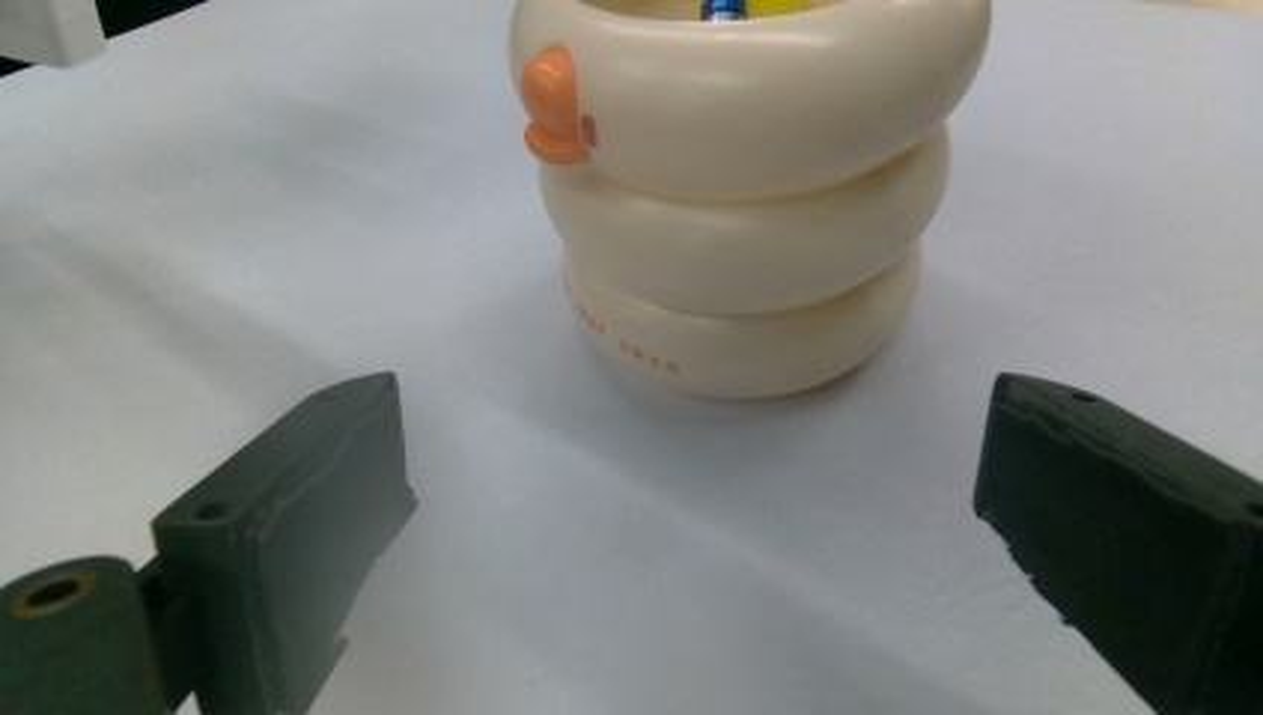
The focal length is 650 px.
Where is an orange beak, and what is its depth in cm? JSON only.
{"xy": [558, 111], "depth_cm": 12.3}
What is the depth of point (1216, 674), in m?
0.062
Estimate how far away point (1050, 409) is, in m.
0.076
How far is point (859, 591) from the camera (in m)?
0.142
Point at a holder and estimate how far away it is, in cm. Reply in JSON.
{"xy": [746, 195], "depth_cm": 12.6}
